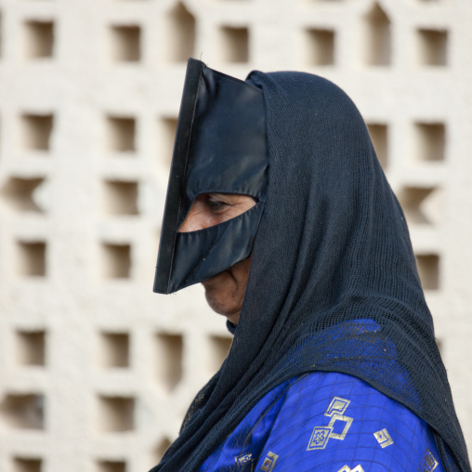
Please report the distance between the lens and the black leather face mask. I need it in m. A rough figure will do. Reply in plain English.
Looks like 1.05 m.
depth of pixel column 261, row 403
I need it in m. A rough figure will do. Reply in plain English.
The depth is 0.95 m.
What is the depth value of pixel column 280, row 301 in m? A rough figure will do. Reply in plain English.
It's roughly 1.03 m from the lens.
How far is the black leather face mask at column 212, row 170 to pixel column 295, row 306 in m? A rough figure will do. Reply in plain English.
That's roughly 0.16 m.
